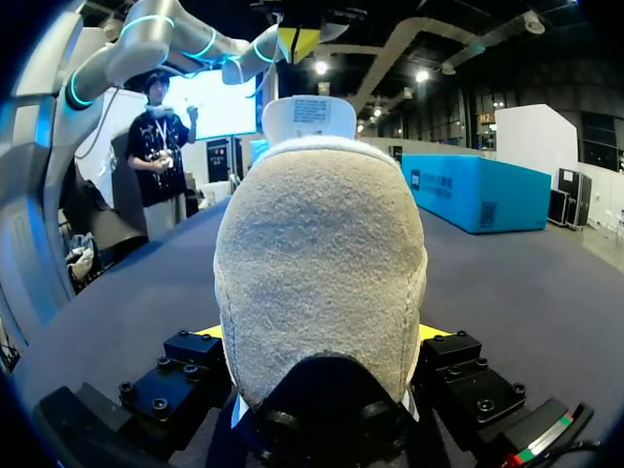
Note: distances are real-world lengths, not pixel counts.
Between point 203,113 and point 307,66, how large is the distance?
447.7cm

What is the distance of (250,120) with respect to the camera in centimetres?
167.6

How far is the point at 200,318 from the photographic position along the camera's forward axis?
169mm

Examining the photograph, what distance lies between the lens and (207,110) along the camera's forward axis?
1534 mm

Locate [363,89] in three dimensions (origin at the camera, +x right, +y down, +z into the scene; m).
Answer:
(1.470, -4.323, 5.470)

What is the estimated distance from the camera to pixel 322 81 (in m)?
5.07

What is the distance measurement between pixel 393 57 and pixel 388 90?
5.838ft

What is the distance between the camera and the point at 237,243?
0.06 meters

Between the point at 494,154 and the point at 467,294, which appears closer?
the point at 467,294

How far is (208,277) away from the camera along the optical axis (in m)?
0.24

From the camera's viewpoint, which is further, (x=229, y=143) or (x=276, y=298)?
(x=229, y=143)

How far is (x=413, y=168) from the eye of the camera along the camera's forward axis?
0.55 m

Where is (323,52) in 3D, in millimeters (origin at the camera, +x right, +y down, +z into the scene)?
(200, -4344, 3952)

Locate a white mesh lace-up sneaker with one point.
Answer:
(320, 255)

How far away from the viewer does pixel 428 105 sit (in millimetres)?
5184

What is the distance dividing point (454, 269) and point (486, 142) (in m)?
6.39

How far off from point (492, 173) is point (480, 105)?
6.56 meters

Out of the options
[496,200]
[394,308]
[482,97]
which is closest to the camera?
[394,308]
